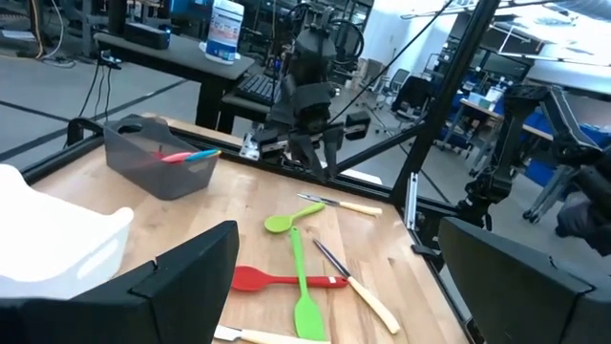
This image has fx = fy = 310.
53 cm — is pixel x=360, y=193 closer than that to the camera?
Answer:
no
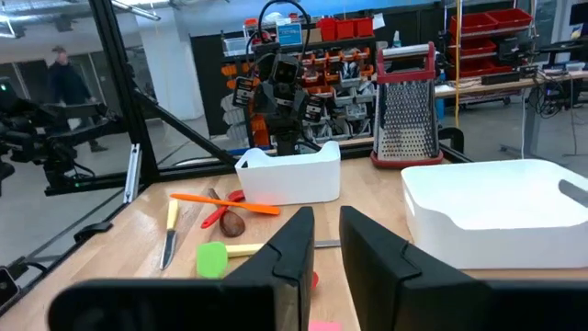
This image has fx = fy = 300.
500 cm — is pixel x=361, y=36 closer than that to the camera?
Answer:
yes
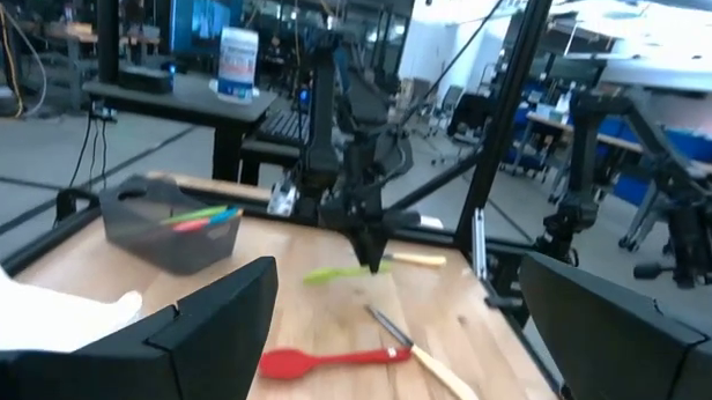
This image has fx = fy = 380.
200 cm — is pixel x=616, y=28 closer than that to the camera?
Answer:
no
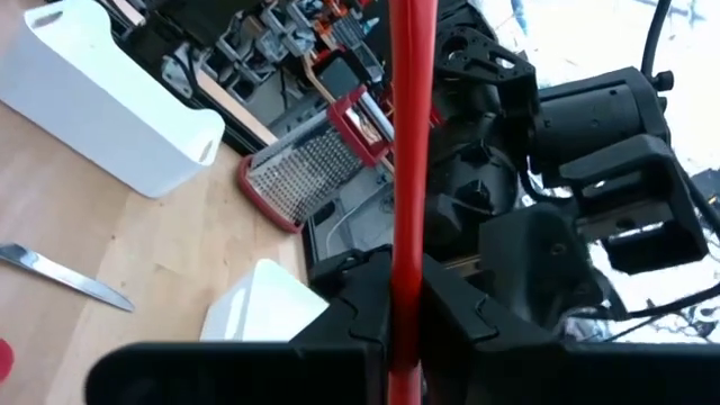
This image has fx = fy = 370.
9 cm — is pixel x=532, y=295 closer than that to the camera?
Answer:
no
